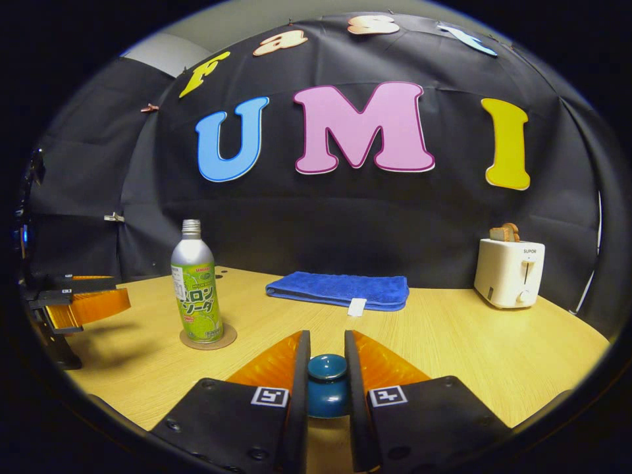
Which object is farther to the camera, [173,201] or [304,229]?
[173,201]

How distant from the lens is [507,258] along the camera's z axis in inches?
12.30

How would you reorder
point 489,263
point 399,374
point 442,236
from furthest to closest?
point 442,236 > point 489,263 > point 399,374

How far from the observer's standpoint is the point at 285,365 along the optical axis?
9.1 centimetres

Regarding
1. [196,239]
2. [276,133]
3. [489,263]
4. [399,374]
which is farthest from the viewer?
[276,133]

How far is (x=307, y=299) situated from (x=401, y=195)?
0.398m

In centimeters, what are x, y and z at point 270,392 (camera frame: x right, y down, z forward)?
(-1.9, 6.7, 5.9)

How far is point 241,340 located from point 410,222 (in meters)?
0.520

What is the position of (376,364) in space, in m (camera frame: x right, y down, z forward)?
(0.031, 0.074, 0.087)

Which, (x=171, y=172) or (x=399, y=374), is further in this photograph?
(x=171, y=172)

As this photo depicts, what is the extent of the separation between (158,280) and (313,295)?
1.896ft

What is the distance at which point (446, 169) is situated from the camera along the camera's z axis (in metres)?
0.463

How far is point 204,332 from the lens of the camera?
9.93 inches

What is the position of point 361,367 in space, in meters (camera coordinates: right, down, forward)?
(0.022, 0.074, 0.086)

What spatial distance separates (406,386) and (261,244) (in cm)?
71.7

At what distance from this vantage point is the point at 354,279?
0.610m

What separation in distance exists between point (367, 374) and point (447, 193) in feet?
1.850

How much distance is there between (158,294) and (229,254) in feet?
1.235

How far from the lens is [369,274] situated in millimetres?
631

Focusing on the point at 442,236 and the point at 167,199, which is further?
the point at 167,199

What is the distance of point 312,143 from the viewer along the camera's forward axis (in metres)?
0.575

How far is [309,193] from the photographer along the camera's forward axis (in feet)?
2.048

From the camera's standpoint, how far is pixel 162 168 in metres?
0.813
